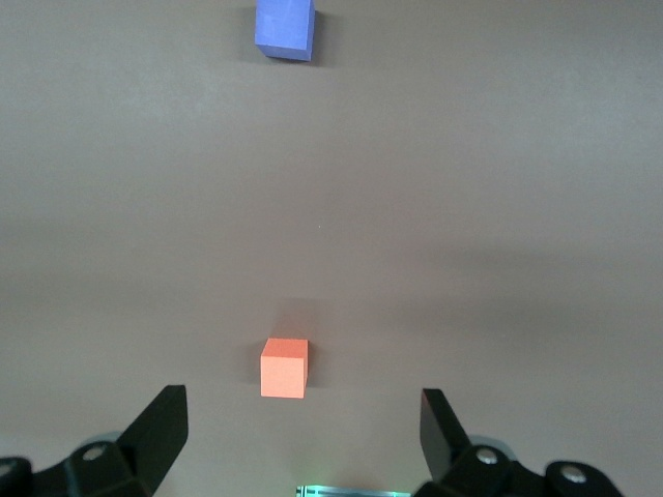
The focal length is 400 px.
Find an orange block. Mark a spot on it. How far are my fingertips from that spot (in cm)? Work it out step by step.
Where the fingertips would meet: at (307, 396), depth: about 16.4 cm
Orange block: at (284, 368), depth: about 56.1 cm
Ahead = object depth - fingertip depth = 56.1 - 16.4 = 39.7 cm
Right of the fingertips: about -5.9 cm
Down from the fingertips: about 10.6 cm
Straight-line distance = sqrt(ahead^2 + right^2 + down^2) = sqrt(39.7^2 + (-5.9)^2 + 10.6^2) = 41.5 cm
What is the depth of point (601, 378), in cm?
61.6
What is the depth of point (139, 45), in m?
0.507
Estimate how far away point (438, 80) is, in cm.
51.1
